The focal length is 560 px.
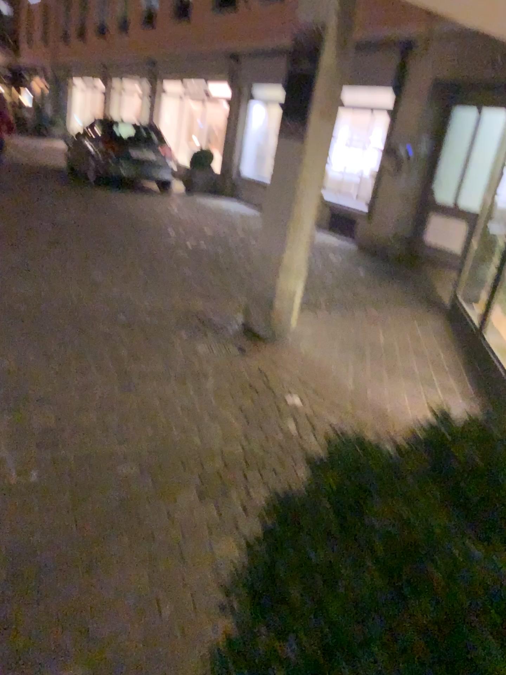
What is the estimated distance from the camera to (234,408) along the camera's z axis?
9.57 feet

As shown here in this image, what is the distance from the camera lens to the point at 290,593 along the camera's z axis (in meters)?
0.79

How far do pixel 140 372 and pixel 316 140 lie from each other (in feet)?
5.99

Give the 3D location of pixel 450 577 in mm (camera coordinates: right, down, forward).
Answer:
(211, 262, 596)

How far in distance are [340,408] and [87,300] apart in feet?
7.25

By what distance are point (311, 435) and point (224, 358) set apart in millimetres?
956

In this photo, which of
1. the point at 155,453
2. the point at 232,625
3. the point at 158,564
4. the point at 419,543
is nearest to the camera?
the point at 419,543

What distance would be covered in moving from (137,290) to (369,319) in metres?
2.00

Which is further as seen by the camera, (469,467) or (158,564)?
(158,564)

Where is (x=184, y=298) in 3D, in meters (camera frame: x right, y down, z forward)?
(-0.56, -0.27, 4.66)

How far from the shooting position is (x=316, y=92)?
3514mm

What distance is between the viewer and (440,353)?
4285 mm

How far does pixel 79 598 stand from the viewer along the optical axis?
5.37 ft

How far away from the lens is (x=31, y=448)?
233 centimetres

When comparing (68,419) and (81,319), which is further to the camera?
(81,319)

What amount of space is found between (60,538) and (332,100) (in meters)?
2.92

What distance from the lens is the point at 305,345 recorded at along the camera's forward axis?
3.98 m

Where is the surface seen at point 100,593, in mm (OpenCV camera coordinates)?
(-450, 780, 1665)

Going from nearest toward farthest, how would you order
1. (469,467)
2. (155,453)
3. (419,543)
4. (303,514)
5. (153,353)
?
(419,543) < (469,467) < (303,514) < (155,453) < (153,353)

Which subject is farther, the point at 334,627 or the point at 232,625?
the point at 232,625

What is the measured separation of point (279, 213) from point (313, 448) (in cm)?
177

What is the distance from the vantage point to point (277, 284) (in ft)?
12.7

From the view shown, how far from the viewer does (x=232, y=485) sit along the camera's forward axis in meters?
2.28
